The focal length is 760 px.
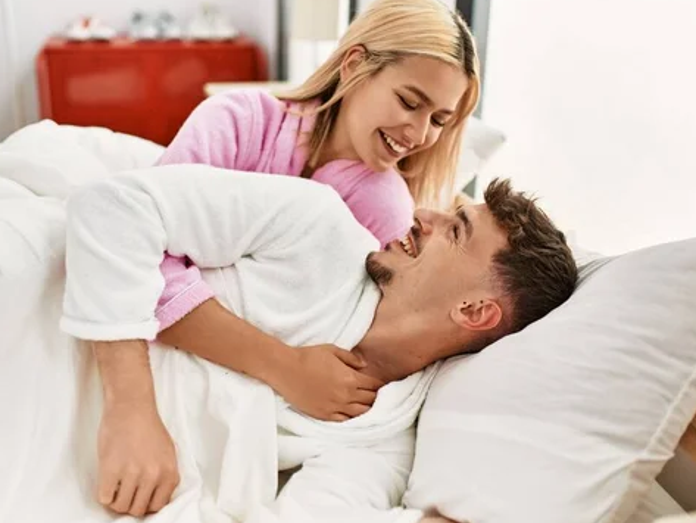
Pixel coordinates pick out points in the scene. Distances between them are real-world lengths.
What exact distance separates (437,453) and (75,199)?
57 centimetres

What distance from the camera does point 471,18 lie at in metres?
2.07

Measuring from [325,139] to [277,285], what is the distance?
0.50 m

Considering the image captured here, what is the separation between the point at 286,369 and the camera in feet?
3.34

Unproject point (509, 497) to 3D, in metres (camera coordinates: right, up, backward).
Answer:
(0.17, -0.25, -0.80)

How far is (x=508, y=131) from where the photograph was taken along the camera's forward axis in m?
2.01

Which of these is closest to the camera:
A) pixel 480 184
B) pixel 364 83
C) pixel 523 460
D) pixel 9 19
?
pixel 523 460

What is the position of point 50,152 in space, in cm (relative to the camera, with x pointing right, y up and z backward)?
(-61, 22, -155)

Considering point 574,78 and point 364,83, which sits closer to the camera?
point 364,83

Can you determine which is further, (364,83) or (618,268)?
(364,83)

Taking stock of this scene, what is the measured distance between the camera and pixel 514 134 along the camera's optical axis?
1983 mm

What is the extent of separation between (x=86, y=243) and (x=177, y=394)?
0.23 m

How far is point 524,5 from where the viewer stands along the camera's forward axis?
194cm

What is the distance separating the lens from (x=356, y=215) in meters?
1.49

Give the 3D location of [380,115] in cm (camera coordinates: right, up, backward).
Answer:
(6, 27, -139)

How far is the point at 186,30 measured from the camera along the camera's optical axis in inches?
157

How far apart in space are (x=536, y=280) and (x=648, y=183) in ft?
1.78

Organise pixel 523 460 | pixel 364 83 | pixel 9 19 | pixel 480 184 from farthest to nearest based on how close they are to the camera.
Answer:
1. pixel 9 19
2. pixel 480 184
3. pixel 364 83
4. pixel 523 460

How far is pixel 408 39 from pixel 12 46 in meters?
3.15

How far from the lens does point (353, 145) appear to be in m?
1.48

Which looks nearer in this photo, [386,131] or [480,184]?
[386,131]

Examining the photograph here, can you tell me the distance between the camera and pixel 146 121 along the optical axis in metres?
3.69

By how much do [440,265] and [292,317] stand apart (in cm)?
22
